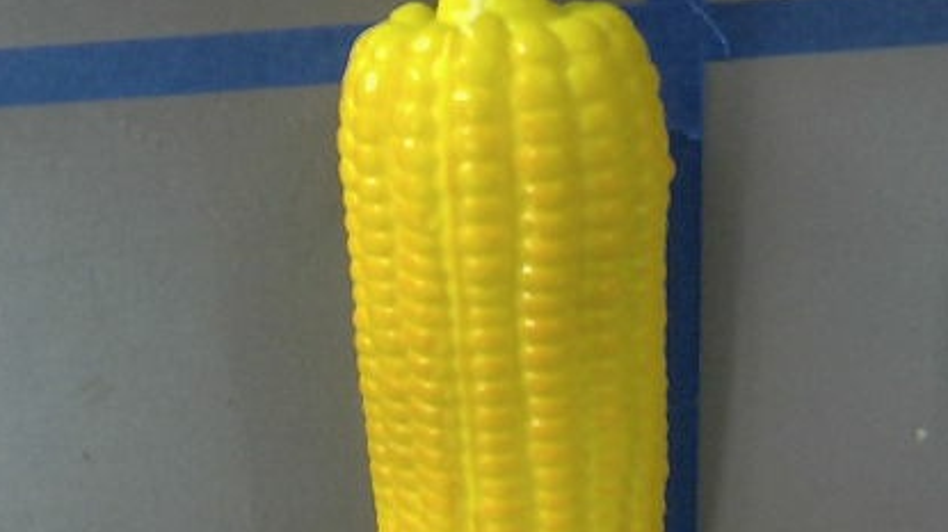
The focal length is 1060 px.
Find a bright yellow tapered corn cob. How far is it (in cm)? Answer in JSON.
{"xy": [505, 149], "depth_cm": 14.2}
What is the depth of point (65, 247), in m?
0.194
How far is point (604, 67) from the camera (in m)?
0.143
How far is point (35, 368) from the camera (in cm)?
20.1
